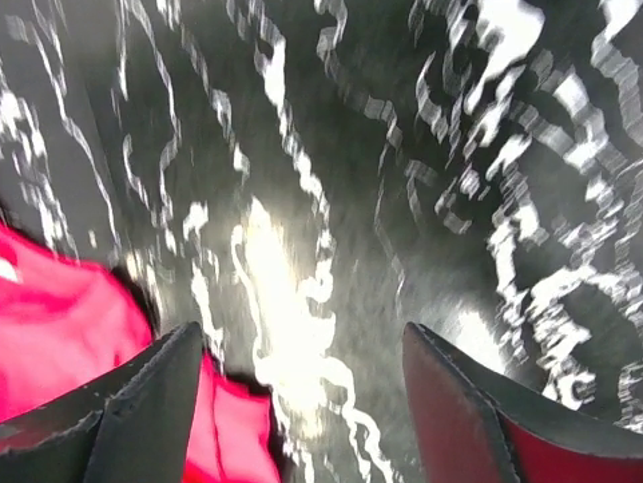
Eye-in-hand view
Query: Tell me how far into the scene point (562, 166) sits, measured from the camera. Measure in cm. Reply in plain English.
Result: The distance between the lens and point (562, 166) is 28.0 centimetres.
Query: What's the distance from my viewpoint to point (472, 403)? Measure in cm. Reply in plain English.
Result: Point (472, 403) is at a depth of 8.8 centimetres.
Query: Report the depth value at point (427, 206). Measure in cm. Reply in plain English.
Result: The distance from the camera to point (427, 206) is 30.0 centimetres.
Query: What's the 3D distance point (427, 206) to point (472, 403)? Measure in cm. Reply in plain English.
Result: Point (427, 206) and point (472, 403) are 21.9 centimetres apart.
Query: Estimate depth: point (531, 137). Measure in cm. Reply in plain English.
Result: Along the camera's viewing axis, point (531, 137) is 28.0 centimetres out.
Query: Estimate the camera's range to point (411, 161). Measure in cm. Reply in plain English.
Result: The camera sees point (411, 161) at a depth of 29.7 centimetres.
